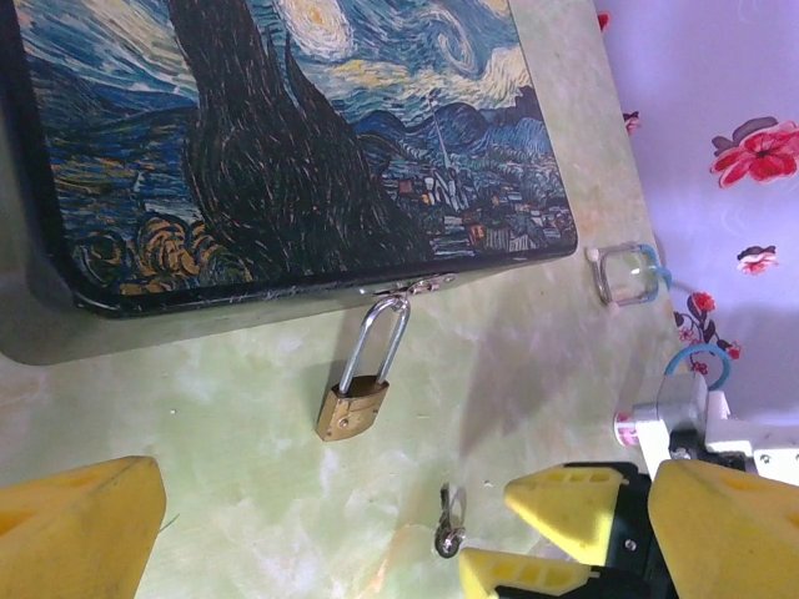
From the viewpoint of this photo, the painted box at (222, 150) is 123 millimeters away.
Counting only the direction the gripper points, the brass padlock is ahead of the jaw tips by 93 millimeters.
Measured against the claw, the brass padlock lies left.
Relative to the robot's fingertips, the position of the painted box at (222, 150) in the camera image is higher.
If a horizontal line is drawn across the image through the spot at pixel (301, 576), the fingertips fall above it.
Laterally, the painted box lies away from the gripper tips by 47 millimeters to the left.
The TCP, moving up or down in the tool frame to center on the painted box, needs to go 45 millimeters up.
